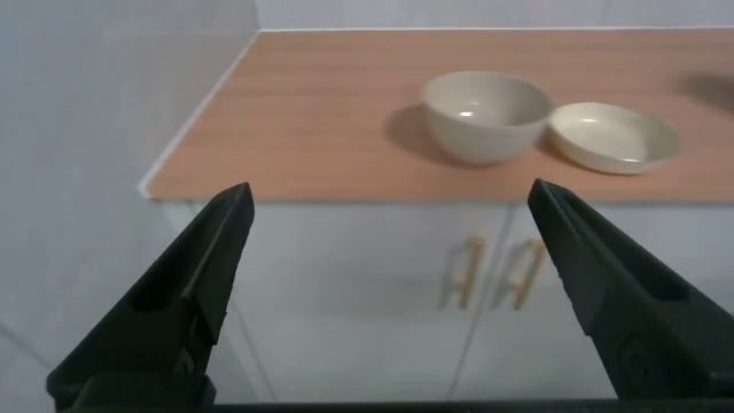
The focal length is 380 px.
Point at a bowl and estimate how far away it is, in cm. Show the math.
Pixel: (484, 113)
Edge pixels: (426, 118), (548, 118)
Span in pixels = 548 - 426 = 122 px
Real span ~ 14.3 cm
Depth = focal length * real span / span in pixels = 380 * 14.3 / 122 = 44.5 cm
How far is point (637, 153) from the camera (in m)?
0.459
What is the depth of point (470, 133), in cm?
36.9
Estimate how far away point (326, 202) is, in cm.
41.6
